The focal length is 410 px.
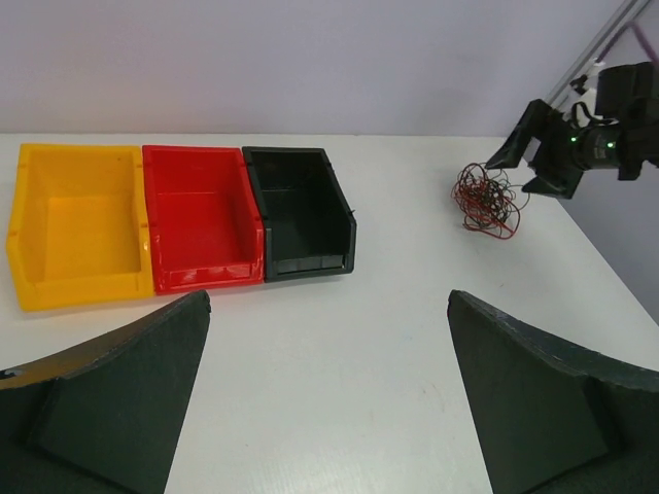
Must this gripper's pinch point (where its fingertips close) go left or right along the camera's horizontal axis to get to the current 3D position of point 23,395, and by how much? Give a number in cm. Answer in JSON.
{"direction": "left", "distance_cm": 4.5}

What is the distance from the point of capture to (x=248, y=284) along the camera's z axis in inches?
18.80

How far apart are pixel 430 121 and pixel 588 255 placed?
0.399m

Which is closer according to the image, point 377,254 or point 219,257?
point 219,257

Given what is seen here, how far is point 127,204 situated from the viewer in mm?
519

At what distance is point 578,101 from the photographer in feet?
1.752

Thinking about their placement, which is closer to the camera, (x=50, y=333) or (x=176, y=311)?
(x=176, y=311)

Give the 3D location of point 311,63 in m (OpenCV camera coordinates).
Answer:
(-0.027, -0.288, 0.605)

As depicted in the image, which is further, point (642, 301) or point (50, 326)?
point (642, 301)

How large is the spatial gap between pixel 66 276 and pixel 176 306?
40.5 centimetres

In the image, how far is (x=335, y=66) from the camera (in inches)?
24.59

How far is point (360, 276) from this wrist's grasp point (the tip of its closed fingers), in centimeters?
42.3

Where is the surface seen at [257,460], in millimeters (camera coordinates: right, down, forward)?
(-70, 202, 398)

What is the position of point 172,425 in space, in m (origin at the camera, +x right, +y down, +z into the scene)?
(-0.045, 0.049, 0.116)

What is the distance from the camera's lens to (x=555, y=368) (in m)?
0.079

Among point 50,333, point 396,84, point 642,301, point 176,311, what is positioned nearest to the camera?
point 176,311

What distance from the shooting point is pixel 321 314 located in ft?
1.688

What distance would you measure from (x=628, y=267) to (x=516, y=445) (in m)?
0.875

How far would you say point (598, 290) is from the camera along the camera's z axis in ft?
2.337

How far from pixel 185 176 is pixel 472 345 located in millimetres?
488

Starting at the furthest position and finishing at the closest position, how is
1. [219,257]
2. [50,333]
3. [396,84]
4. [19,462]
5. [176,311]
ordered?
1. [396,84]
2. [219,257]
3. [50,333]
4. [176,311]
5. [19,462]

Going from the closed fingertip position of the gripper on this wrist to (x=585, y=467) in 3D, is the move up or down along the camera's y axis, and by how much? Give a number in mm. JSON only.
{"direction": "down", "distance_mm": 20}

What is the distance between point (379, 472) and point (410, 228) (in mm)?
368

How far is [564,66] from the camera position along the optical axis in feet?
2.645

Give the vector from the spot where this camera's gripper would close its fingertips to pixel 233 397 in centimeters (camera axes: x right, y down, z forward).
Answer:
(-9.9, 13.3, 27.6)

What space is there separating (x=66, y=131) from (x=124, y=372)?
0.609 m

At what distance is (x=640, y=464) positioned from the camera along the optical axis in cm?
6.0
